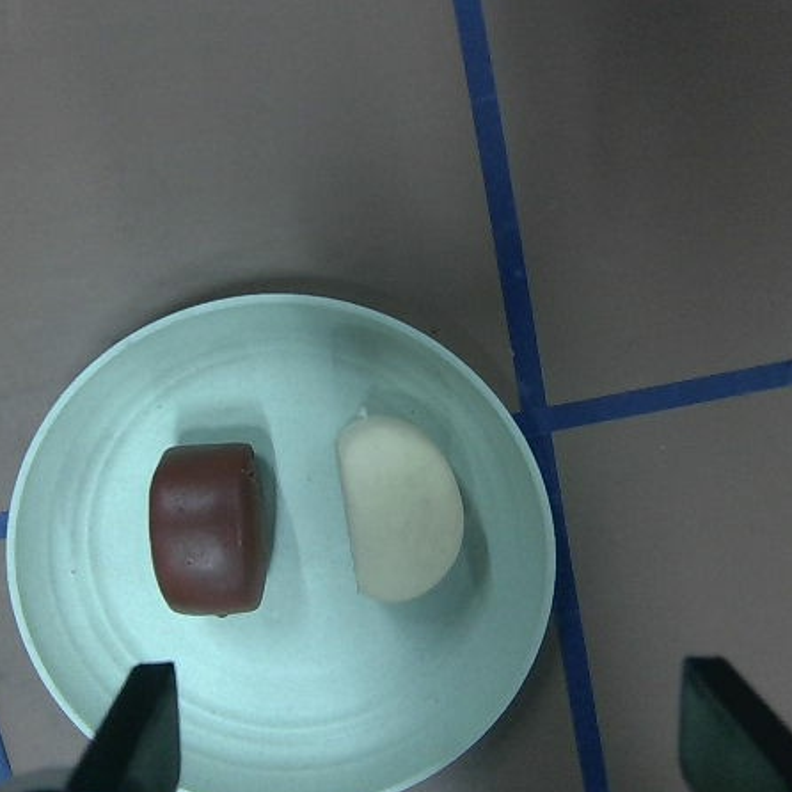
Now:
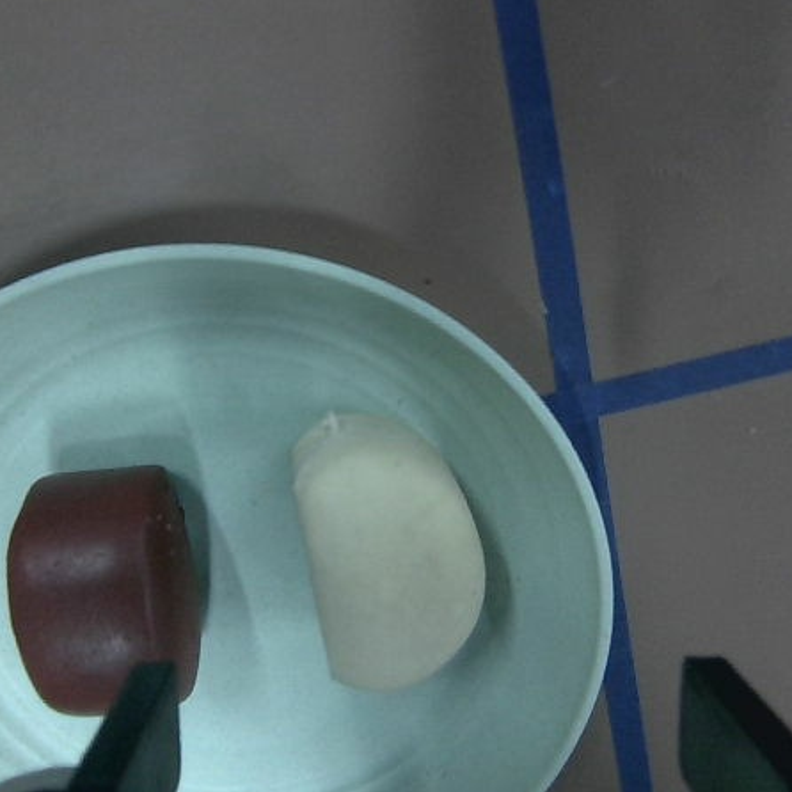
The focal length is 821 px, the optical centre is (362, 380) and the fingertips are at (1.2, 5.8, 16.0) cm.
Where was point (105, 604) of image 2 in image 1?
[210, 527]
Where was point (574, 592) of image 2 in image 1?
[530, 553]
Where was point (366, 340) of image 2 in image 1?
[389, 365]
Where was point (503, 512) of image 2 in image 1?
[482, 494]
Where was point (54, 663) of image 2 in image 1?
[174, 564]
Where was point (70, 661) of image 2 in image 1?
[185, 564]
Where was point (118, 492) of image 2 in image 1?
[221, 456]
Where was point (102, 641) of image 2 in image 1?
[207, 553]
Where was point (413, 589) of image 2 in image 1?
[413, 522]
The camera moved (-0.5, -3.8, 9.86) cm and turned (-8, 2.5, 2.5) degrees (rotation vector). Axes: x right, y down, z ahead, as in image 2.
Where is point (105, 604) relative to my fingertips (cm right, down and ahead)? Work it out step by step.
Same point in image 1: (210, 527)
Lens distortion: small
With the camera's turn undone = (210, 527) rotated by (8, -2.5, -2.5) degrees = (179, 419)
Disparity in y = 419 - 604 = -185 px
Pixels from centre = 419 - 380 = 39 px
Depth = (focal length × move down - pixels from centre × move ahead) / disparity = (821 × (-3.8) - 39 × 9.86) / (-185) = (-3119.8 - 384.54) / (-185) = -3504.34 / (-185) = 18.9 cm
Right of the camera = (x - centre x) × depth / focal length = (105 - 362) × 18.9 / 821 = -5.9 cm
Down from the camera = (y - centre y) × depth / focal length = (604 - 380) × 18.9 / 821 = 5.2 cm
Offset = (right, down, depth) - fingertips = (-5.9, 5.2, 18.9) - (1.2, 5.8, 16.0) = (-7.1, -0.6, 2.9) cm
Would the fingertips close on that exact spot? no
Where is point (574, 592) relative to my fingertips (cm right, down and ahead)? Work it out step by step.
Same point in image 1: (530, 553)
Lens distortion: small
With the camera's turn undone = (530, 553) rotated by (8, -2.5, -2.5) degrees = (495, 429)
Disparity in y = 429 - 592 = -163 px
Pixels from centre = 429 - 380 = 49 px
Depth = (focal length × move down - pixels from centre × move ahead) / disparity = (821 × (-3.8) - 49 × 9.86) / (-163) = (-3119.8 - 483.14) / (-163) = -3602.94 / (-163) = 22.1 cm
Right of the camera = (x - centre x) × depth / focal length = (574 - 362) × 22.1 / 821 = 5.7 cm
Down from the camera = (y - centre y) × depth / focal length = (592 - 380) × 22.1 / 821 = 5.7 cm
Offset = (right, down, depth) - fingertips = (5.7, 5.7, 22.1) - (1.2, 5.8, 16.0) = (4.5, -0.1, 6.1) cm
Would the fingertips close on that exact spot? no
